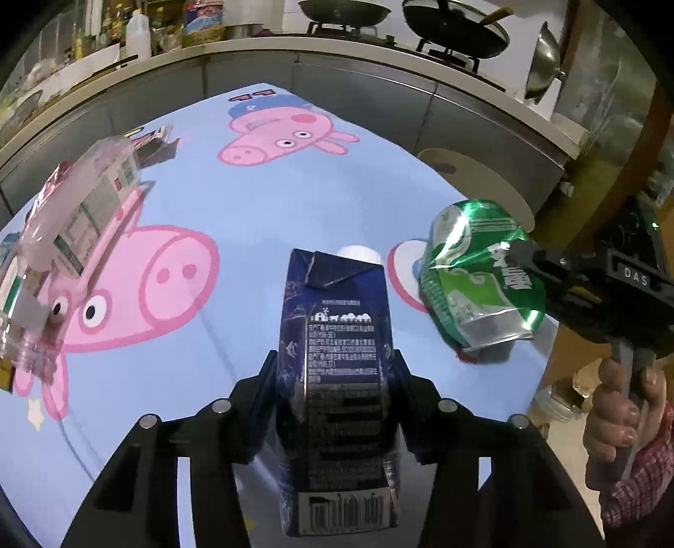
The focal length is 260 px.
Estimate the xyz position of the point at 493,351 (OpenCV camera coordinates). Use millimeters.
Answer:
(119, 45, 162)

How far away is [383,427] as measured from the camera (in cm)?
8.8

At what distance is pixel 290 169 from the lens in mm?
223

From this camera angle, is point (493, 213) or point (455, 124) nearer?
point (493, 213)

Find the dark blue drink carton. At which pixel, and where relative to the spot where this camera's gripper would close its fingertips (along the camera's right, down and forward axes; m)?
(337, 359), offset (0.002, -0.007, -0.029)

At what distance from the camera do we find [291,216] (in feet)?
0.62

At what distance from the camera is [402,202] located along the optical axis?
22.2 centimetres

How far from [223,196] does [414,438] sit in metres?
0.21

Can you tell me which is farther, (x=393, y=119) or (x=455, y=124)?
(x=393, y=119)

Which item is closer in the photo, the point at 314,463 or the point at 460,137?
the point at 314,463

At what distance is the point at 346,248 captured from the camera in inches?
6.84

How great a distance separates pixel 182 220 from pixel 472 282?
21.4 cm

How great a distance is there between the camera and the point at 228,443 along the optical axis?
6.5 cm

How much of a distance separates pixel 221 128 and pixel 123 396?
0.31 metres

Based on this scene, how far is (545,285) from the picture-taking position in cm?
12.9

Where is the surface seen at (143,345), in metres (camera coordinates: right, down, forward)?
(-0.113, 0.033, 0.121)

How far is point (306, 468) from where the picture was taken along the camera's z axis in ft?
0.26

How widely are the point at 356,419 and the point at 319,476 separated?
27mm
